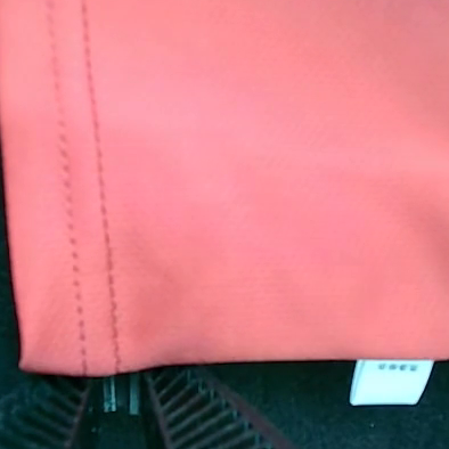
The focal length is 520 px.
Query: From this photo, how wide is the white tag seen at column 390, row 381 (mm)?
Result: 17
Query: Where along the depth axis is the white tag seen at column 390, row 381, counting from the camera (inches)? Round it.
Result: 5
